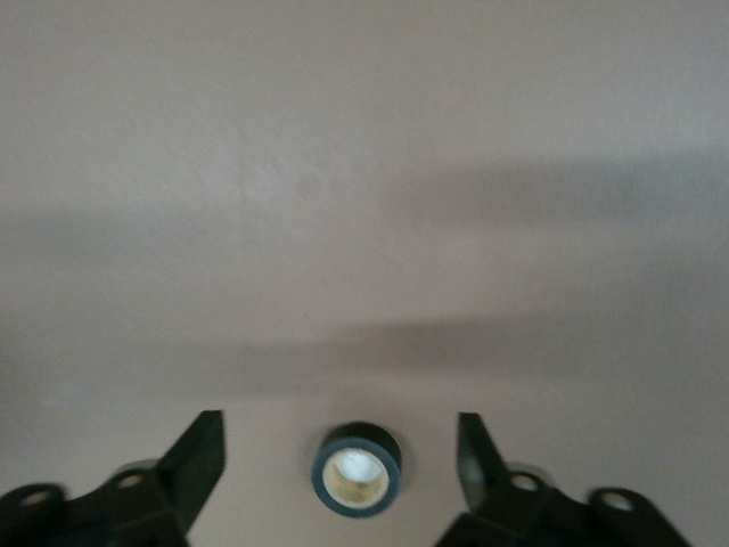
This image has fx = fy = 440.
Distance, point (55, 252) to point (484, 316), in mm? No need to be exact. 256mm
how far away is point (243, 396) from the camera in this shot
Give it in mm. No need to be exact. 270mm
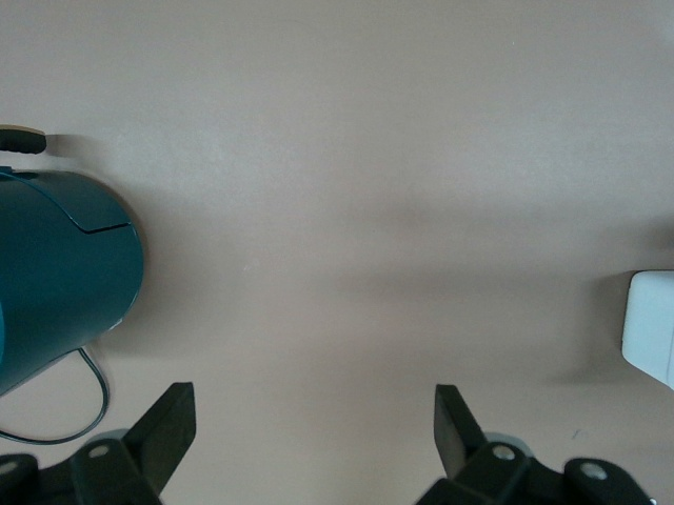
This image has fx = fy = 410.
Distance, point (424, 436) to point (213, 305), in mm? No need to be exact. 377mm
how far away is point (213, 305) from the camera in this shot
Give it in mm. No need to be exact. 579mm
